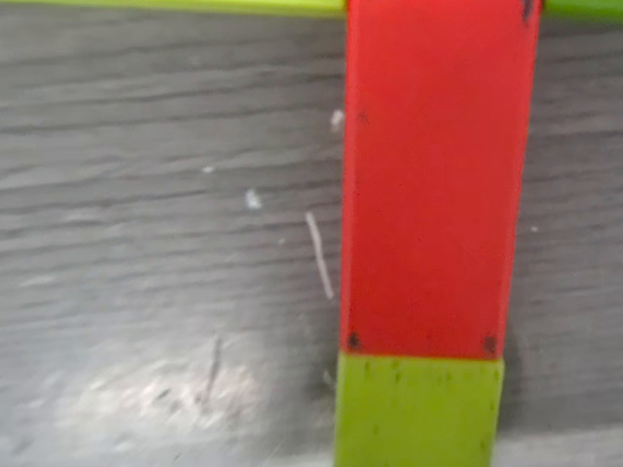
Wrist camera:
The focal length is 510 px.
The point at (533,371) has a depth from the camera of 100 mm.
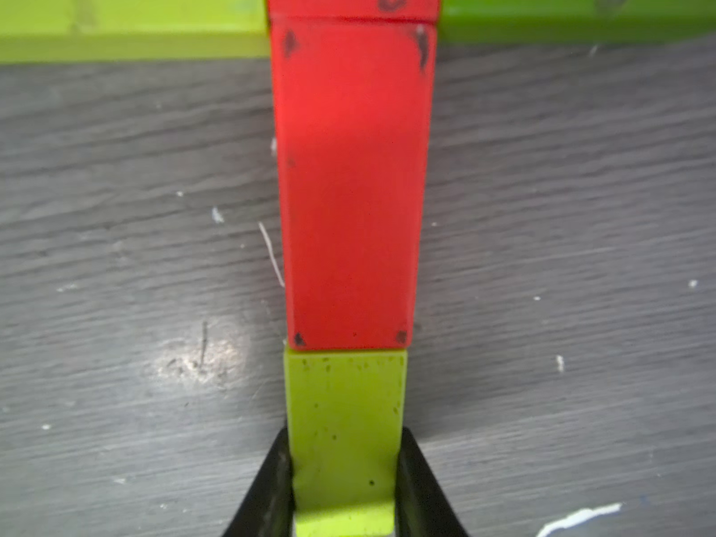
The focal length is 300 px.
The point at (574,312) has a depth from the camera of 88 mm.
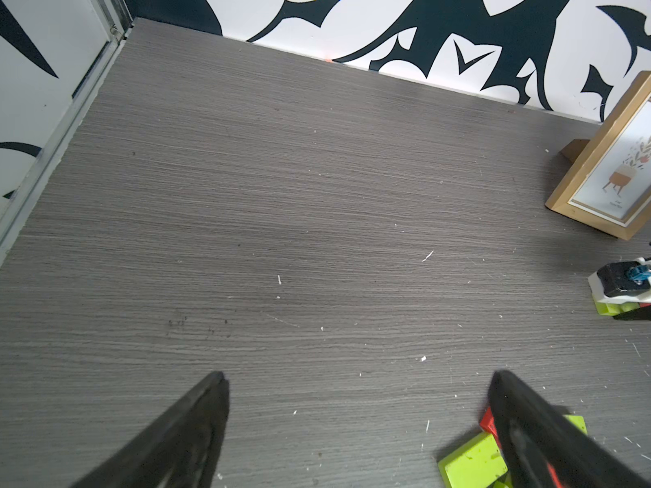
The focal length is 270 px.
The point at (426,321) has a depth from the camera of 308 mm.
